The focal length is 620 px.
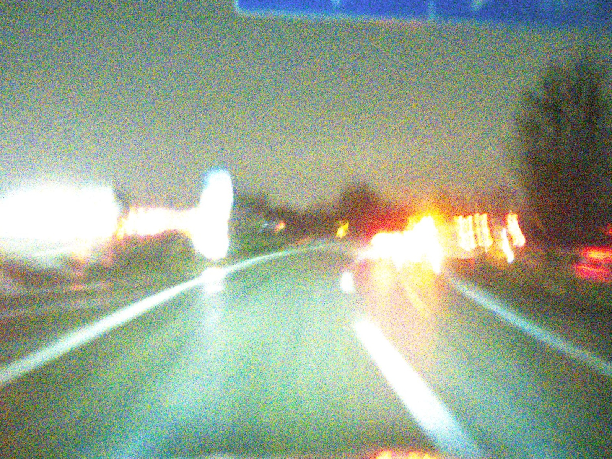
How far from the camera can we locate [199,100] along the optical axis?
27561mm

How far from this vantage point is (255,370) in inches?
265

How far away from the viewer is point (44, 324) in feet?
31.1

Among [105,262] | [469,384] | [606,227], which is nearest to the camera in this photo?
[469,384]

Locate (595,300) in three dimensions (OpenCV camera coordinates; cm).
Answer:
(681, 160, 1446)

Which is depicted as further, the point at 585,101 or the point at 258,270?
the point at 585,101

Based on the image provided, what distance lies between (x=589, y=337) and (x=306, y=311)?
4.80 meters

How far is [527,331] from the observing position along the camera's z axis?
1014 centimetres

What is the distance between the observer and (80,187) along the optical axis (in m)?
50.7

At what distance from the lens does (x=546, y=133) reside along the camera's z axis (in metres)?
31.4

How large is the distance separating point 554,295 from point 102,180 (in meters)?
41.7

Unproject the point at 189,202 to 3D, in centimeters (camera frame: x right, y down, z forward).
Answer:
(-525, -115, 2792)

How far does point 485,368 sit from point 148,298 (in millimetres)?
7937

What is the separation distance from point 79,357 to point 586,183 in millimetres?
30322

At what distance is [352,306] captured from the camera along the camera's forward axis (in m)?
12.5

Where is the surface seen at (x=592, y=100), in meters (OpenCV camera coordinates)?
(14.39, -6.21, 30.86)

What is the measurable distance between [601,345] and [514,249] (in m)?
19.5

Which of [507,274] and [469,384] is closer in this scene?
[469,384]

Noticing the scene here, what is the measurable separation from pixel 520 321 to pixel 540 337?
5.43 feet

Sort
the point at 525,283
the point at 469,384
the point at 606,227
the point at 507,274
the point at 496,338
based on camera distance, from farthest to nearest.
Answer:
the point at 606,227 > the point at 507,274 > the point at 525,283 > the point at 496,338 > the point at 469,384

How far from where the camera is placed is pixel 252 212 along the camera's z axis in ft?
92.6

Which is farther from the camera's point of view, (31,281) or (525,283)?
(525,283)

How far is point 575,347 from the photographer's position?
8.47 meters
